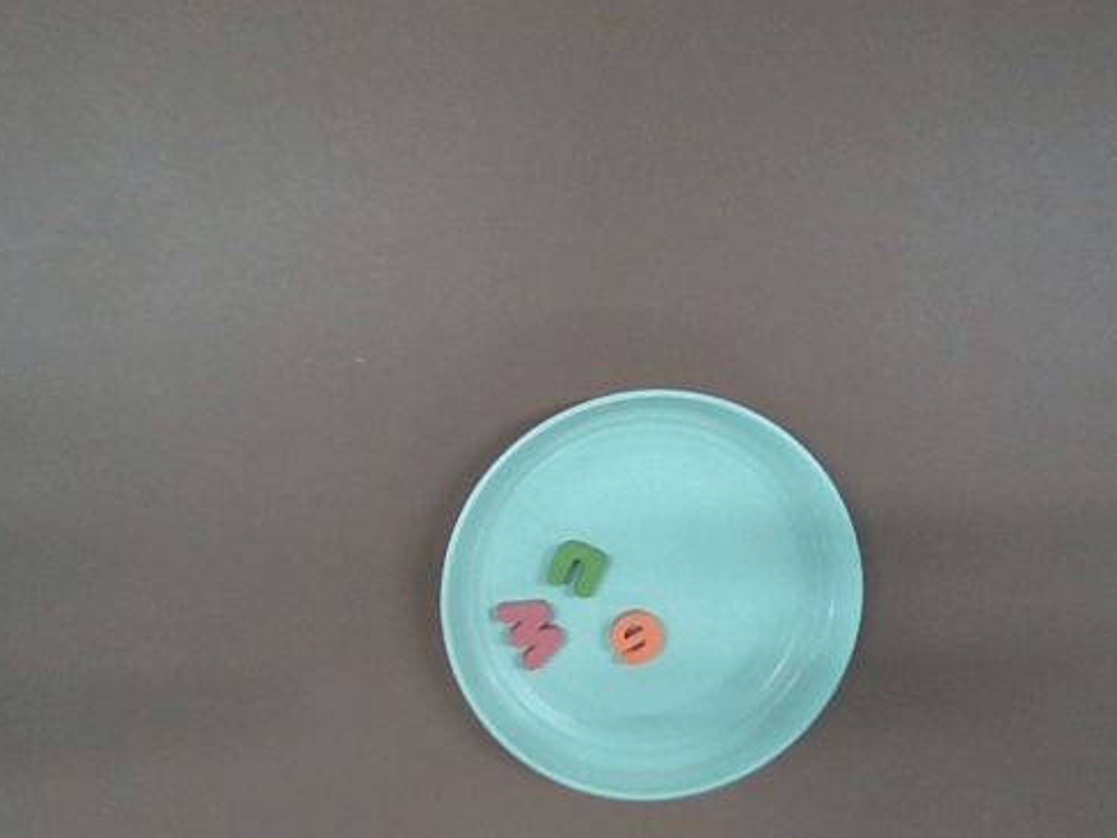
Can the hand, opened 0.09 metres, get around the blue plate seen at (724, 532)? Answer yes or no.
no
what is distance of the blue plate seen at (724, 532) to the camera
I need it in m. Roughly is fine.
about 0.43 metres
